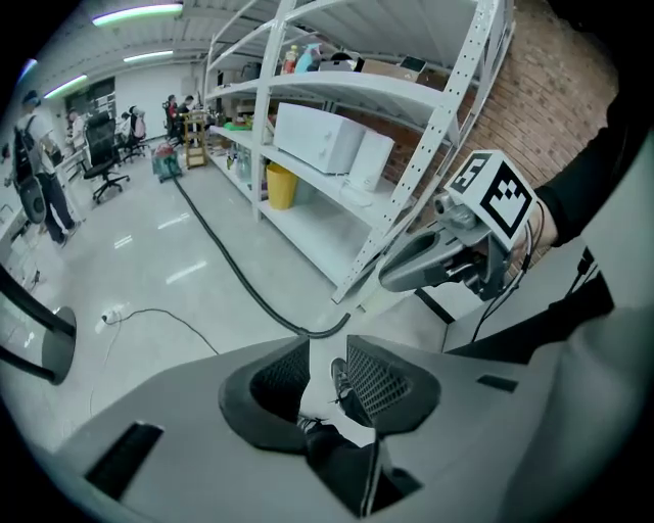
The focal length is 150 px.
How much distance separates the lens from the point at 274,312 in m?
0.792

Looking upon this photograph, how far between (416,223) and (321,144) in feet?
2.768

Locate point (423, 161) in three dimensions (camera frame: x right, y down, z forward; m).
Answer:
(0.258, -0.268, 0.340)

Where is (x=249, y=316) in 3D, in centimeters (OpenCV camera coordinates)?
(-42.2, 30.1, 75.6)

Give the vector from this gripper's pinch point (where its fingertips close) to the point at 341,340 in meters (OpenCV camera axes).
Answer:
(0.067, 0.393, 0.692)

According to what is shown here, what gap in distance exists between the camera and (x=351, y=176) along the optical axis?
65.8 centimetres

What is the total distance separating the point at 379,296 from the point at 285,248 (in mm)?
732

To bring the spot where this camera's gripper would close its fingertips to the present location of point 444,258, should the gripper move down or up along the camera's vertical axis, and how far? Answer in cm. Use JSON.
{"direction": "up", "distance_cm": 5.5}

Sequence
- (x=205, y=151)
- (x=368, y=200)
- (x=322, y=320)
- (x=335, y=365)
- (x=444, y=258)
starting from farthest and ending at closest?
(x=205, y=151) → (x=322, y=320) → (x=335, y=365) → (x=368, y=200) → (x=444, y=258)

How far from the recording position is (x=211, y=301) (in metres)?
0.733

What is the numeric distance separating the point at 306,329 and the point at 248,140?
1.362 meters

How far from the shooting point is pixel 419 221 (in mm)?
1005

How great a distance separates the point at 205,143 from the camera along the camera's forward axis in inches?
65.77

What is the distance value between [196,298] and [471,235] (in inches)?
42.99

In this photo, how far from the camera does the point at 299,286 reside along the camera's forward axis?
95.3cm

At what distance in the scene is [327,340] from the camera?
2.568 feet

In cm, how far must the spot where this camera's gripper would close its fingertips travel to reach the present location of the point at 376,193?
70.4

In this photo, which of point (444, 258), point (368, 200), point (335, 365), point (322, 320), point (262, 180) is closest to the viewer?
point (444, 258)

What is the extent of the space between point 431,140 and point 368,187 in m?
0.358

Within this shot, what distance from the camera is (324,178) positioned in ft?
2.056

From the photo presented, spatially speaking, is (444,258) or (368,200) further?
(368,200)

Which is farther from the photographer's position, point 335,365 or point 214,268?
point 214,268

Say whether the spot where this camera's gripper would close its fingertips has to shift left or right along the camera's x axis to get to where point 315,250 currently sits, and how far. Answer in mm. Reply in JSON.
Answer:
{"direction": "left", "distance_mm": 88}

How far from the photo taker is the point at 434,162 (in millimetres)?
761

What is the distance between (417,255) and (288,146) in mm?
846

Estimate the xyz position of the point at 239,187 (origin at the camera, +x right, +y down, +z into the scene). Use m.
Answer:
(-0.844, -0.696, 1.280)

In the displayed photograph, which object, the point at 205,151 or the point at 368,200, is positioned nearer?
the point at 368,200
